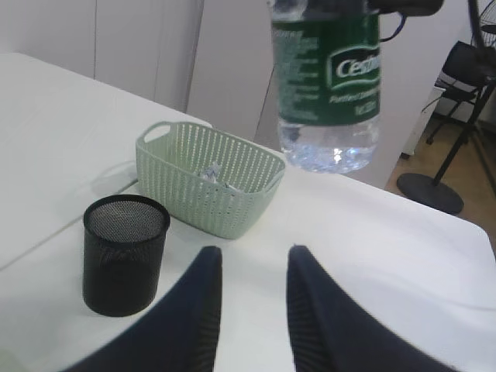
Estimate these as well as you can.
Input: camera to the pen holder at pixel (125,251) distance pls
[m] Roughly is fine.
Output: 0.37
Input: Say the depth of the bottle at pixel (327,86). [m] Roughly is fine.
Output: 0.20
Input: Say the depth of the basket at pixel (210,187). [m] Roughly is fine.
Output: 0.52
